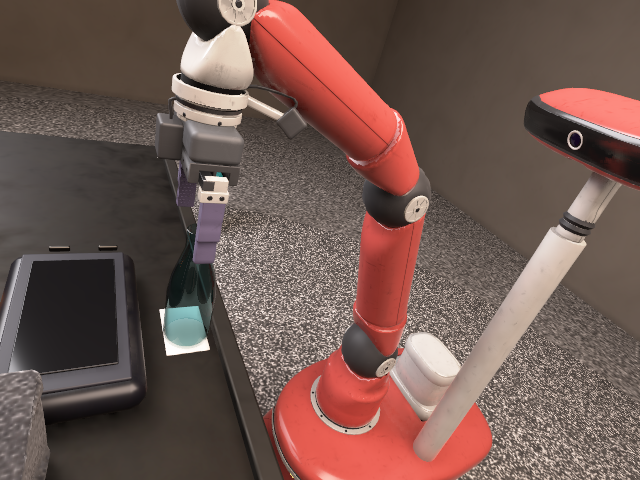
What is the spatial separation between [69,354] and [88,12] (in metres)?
3.898

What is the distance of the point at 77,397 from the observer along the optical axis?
1.261 feet

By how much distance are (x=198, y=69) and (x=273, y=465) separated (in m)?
0.383

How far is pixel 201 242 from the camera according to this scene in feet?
1.250

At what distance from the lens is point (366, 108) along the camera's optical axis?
42.9 centimetres

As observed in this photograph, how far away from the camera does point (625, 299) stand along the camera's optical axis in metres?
2.447

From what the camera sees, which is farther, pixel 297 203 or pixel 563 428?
pixel 297 203

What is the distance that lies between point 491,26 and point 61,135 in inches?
135.01

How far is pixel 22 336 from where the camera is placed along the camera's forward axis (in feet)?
1.353

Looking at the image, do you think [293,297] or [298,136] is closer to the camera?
[293,297]

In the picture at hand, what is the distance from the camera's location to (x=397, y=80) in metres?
4.322

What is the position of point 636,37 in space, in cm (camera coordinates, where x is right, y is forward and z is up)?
(192.3, 238.6, 123.1)

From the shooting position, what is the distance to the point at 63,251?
55.6cm

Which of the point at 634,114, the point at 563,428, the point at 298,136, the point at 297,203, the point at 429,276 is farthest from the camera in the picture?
the point at 298,136

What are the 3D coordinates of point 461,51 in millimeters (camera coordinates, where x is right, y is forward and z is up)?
(1279, 3549, 1704)

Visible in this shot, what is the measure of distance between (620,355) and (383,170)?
2.456 metres

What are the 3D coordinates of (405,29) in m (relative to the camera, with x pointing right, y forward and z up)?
(0.915, 4.201, 2.253)

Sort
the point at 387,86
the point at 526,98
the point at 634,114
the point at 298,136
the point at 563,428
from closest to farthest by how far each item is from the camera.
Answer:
the point at 634,114 < the point at 563,428 < the point at 526,98 < the point at 298,136 < the point at 387,86

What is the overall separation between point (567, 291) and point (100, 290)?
2.997 m

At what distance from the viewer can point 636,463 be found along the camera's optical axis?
155.9 cm

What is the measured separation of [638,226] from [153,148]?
2736 millimetres

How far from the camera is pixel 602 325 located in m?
2.439

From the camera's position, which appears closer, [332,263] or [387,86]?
[332,263]
